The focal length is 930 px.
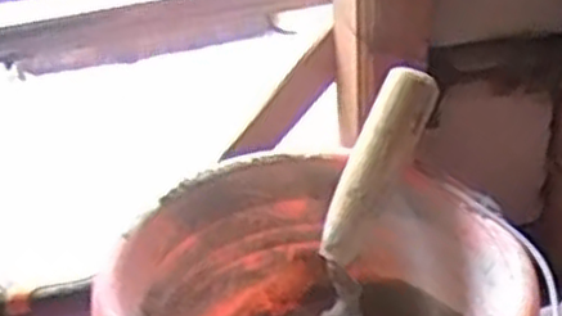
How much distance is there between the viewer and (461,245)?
0.579 metres

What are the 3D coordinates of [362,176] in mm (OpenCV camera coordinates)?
(51, 12, 578)

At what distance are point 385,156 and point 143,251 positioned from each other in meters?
0.160

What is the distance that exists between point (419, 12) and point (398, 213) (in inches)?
6.27

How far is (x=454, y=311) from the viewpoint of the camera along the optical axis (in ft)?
1.949

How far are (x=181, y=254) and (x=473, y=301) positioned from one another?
0.192 metres

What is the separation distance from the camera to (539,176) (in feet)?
2.665

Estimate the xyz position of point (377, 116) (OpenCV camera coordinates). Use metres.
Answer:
(0.061, -0.026, 0.580)

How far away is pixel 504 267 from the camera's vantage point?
1.741 feet

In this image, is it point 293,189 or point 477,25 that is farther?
point 477,25

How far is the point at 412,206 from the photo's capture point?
1.965 ft

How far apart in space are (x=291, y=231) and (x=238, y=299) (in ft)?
0.200

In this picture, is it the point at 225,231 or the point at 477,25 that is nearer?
the point at 225,231

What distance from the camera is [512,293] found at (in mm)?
510

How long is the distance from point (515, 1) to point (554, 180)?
0.554 feet

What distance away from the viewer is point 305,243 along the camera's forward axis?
0.655 metres

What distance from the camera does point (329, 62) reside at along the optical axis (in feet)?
2.503

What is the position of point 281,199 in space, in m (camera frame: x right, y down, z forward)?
(0.000, 0.029, 0.636)

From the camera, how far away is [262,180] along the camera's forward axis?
62.6 cm

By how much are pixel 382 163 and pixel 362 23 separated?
0.130m
